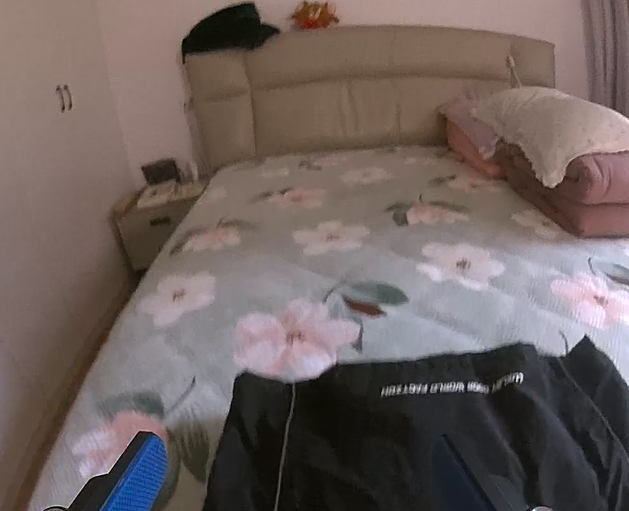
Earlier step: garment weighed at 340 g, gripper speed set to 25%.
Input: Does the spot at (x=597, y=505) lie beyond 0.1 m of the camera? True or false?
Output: true
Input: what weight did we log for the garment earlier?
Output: 340 g
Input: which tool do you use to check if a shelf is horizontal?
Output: A spirit level
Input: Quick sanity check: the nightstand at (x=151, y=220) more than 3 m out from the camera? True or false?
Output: false
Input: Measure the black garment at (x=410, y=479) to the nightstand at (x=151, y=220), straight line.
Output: 1.80 m
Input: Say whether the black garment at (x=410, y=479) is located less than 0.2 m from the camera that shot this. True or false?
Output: false
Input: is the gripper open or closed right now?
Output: The gripper is open.
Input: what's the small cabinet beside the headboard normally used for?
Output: It holds and stores things within reach of the bed.
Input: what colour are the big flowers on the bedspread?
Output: Pale pink
